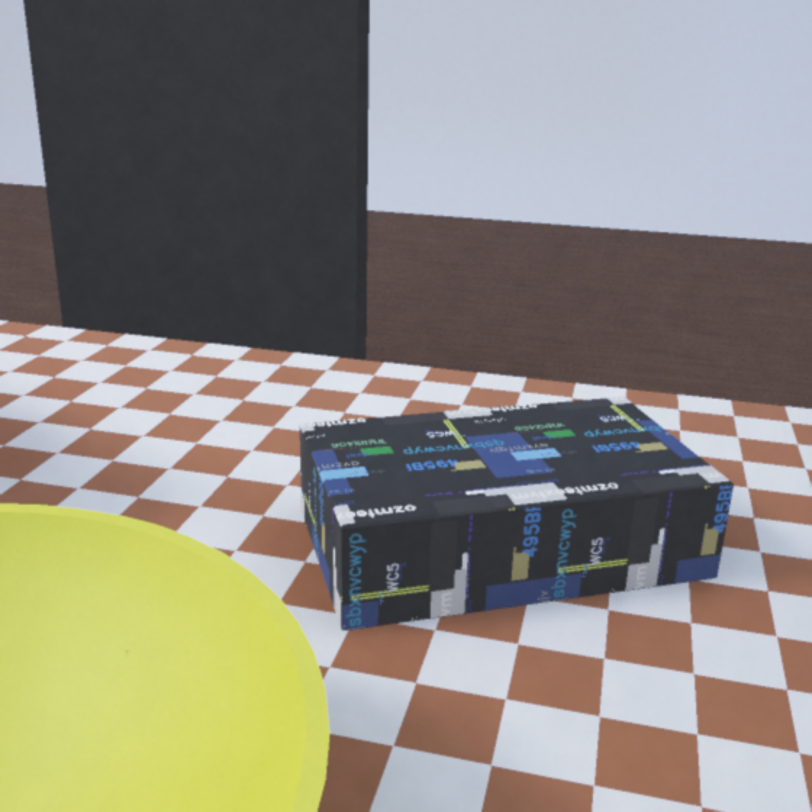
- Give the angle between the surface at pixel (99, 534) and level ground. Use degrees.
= 64
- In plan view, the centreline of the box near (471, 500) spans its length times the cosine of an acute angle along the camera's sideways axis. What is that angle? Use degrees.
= 15
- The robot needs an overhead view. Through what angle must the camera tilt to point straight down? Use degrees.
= 67
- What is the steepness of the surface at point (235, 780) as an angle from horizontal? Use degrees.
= 49
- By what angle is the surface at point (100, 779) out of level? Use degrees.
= 41
